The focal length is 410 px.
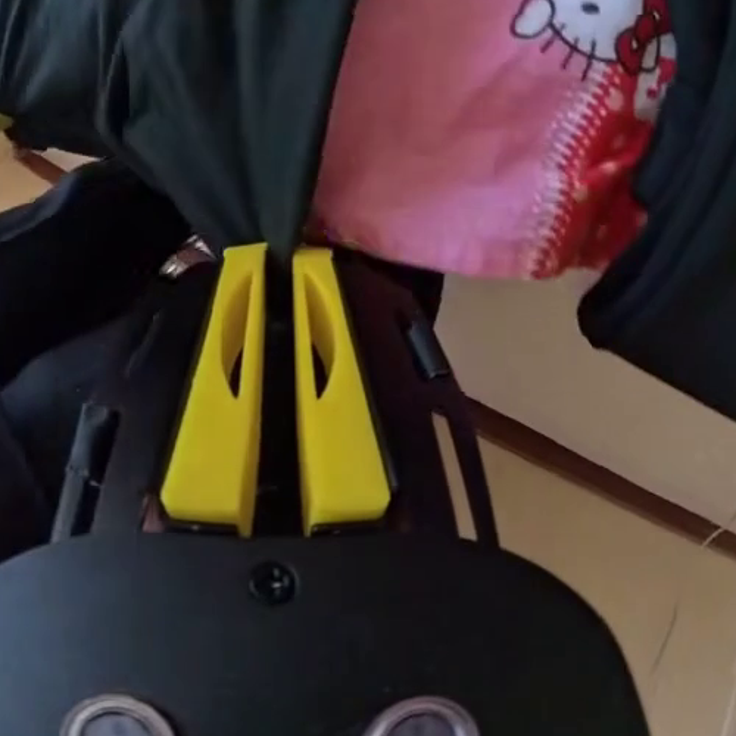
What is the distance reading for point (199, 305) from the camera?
9.1 centimetres

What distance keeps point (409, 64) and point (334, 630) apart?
0.19m

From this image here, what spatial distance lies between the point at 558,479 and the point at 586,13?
1.04 metres

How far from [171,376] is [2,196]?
171.3 cm

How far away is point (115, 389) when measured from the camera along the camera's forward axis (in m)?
0.07

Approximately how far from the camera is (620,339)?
15.6 centimetres

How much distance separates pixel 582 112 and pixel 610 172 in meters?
0.03

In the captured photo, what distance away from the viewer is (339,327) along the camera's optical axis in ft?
0.30

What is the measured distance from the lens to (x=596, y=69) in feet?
0.42

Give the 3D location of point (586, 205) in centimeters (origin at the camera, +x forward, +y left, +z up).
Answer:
(15.8, -9.7, 6.2)

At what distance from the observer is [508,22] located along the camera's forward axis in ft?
0.42

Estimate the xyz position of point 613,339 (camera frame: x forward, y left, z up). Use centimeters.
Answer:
(16.0, -10.2, 0.7)

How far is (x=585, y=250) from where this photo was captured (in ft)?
0.59

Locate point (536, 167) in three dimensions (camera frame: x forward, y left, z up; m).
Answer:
(0.156, -0.075, 0.079)

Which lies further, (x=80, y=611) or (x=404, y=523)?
(x=404, y=523)

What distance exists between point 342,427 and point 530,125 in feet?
0.49

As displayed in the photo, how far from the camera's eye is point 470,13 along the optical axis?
12.8cm

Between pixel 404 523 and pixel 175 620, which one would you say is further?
pixel 404 523

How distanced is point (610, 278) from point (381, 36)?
5.52 inches

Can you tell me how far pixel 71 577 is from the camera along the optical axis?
0.04 m
